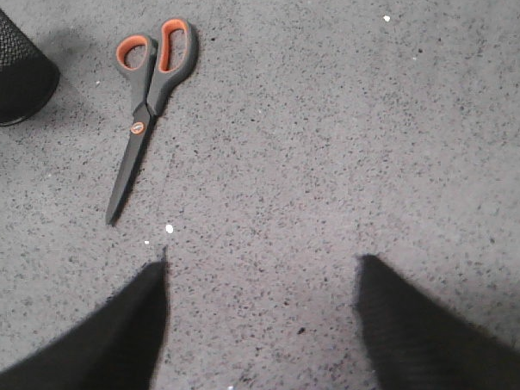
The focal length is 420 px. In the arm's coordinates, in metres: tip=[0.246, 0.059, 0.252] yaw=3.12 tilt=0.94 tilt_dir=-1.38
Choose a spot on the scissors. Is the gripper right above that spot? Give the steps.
Scissors: at (153, 80)
Going straight down, the gripper lands at: (337, 360)
Gap right in the image ≈ -0.125 m
Gap up in the image ≈ 0.221 m
Image right, in the arm's axes = (cos(yaw), sin(yaw)) = (cos(3.12), sin(3.12)) = (-1.000, 0.022)
Image up, in the arm's axes = (-sin(yaw), cos(yaw)) = (-0.022, -1.000)
Move = gap right × image right + gap up × image up = -0.125 × (-1.000, 0.022) + 0.221 × (-0.022, -1.000) = (0.120, -0.224) m
New position = tip + move = (0.246, 0.059) + (0.120, -0.224) = (0.366, -0.165) m
Length of the move = √(0.120² + (-0.224)²) = 0.254 m
Lined up (within 0.02 m)? 0.254 ≥ 0.02, so no
